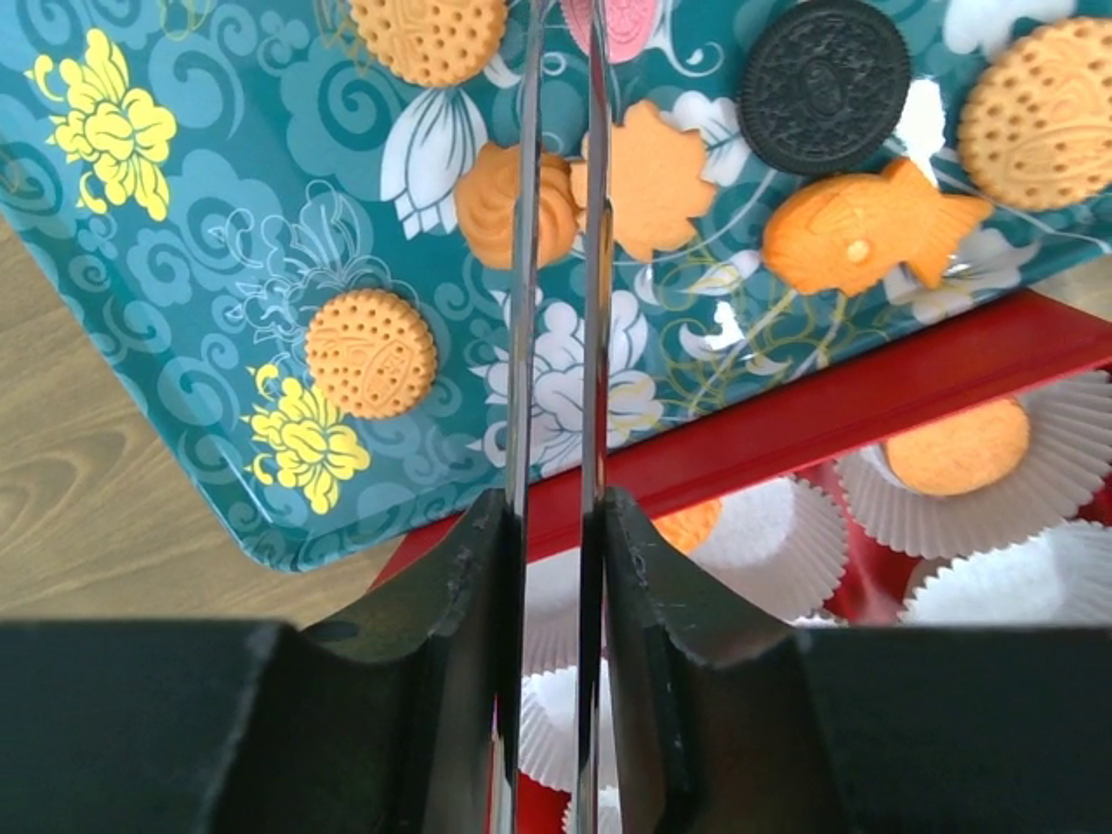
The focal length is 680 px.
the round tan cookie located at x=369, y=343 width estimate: 48 mm.
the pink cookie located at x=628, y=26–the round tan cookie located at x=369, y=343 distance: 131 mm.
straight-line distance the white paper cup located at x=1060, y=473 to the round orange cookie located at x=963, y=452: 27 mm.
